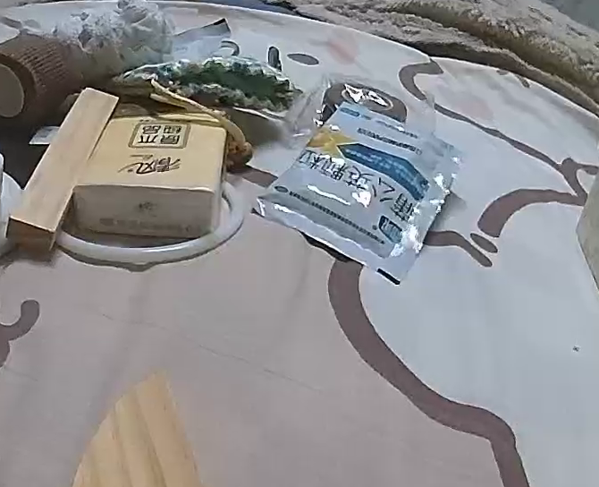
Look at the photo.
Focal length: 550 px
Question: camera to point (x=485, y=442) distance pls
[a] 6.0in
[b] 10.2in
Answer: a

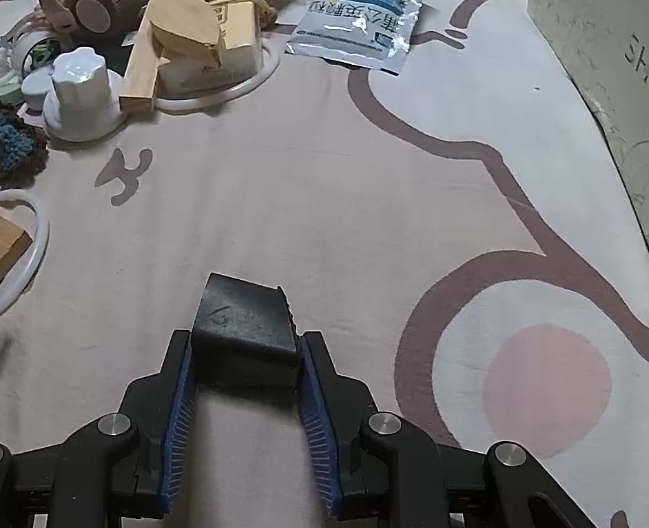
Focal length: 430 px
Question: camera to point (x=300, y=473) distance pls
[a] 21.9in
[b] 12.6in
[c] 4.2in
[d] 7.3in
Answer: c

